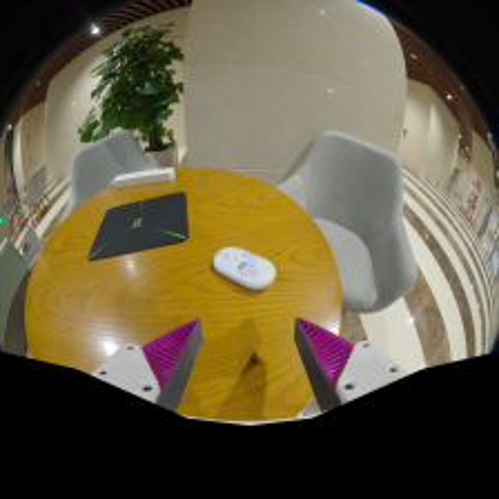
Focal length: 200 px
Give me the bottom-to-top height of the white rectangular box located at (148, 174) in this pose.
It's 0.031m tall.

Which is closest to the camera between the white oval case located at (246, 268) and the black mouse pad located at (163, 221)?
The white oval case, I think.

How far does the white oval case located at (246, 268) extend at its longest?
I make the white oval case located at (246, 268) about 0.100m.

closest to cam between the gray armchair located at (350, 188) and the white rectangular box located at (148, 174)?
That would be the white rectangular box.

